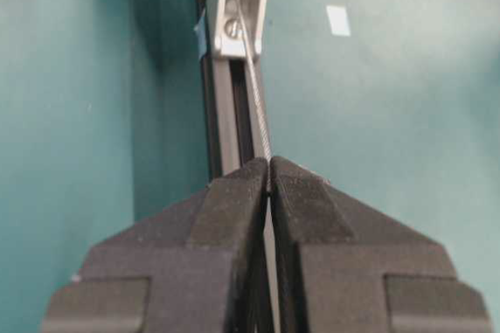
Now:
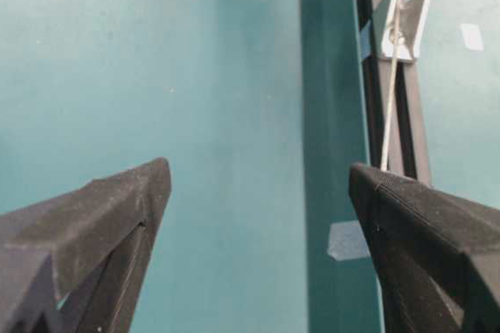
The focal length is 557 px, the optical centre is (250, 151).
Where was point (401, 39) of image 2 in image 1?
[240, 32]
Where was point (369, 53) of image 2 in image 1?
[205, 50]
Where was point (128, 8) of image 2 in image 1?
out of view
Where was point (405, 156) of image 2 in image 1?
hidden
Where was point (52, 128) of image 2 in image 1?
out of view
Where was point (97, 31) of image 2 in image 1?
out of view
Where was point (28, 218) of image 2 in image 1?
on the gripper
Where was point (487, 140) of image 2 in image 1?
[355, 141]
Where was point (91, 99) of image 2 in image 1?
out of view
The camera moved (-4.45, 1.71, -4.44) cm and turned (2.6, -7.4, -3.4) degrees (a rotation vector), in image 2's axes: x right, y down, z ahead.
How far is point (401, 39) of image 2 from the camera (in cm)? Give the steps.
Match in image 1: (240, 32)
Lens distortion: small
Corrected for the turn = (240, 32) rotated by (-2.6, 7.4, 3.4) degrees = (318, 59)
Shift in x = 318 - 401 = -83 px
Pixels from centre = 318 - 250 = 68 px
Depth = (focal length × move right - pixels from centre × move ahead) / shift = (557 × (-4.45) - 68 × (-4.44)) / (-83) = (-2478.65 - (-301.92)) / (-83) = -2176.73 / (-83) = 26.2 cm
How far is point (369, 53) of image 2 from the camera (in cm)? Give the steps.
Match in image 1: (205, 50)
Lens distortion: small
Corrected for the turn = (205, 50) rotated by (-2.6, 7.4, 3.4) degrees = (282, 76)
Shift in x = 282 - 369 = -87 px
Pixels from centre = 282 - 250 = 32 px
Depth = (focal length × move right - pixels from centre × move ahead) / shift = (557 × (-4.45) - 32 × (-4.44)) / (-87) = (-2478.65 - (-142.08)) / (-87) = -2336.57 / (-87) = 26.9 cm
